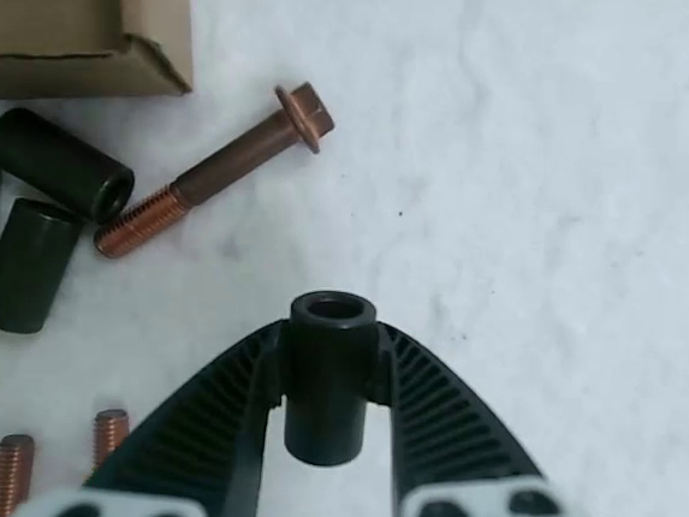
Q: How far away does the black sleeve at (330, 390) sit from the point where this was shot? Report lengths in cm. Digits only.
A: 12.0
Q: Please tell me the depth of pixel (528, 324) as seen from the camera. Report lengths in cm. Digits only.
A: 15.8
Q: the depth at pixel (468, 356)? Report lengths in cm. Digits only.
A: 15.9
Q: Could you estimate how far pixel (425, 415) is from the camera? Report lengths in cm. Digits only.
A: 9.9
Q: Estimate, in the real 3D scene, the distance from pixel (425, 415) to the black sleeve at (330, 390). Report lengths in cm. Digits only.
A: 2.8
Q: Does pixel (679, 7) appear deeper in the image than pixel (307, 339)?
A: Yes.
